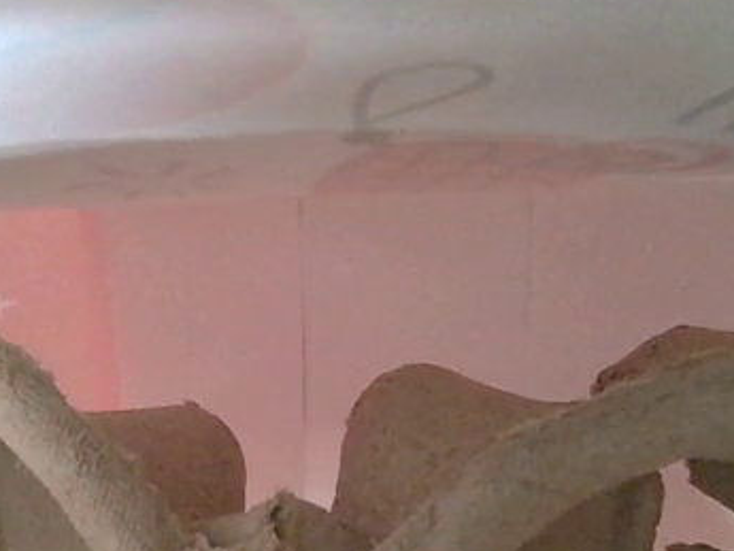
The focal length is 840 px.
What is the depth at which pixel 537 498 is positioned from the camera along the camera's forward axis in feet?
0.218

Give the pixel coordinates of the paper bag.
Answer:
(224,303)

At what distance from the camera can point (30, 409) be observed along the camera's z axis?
0.067 m

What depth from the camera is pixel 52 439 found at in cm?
6.7

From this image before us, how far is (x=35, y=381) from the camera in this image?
0.068 m

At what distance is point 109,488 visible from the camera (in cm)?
6.6
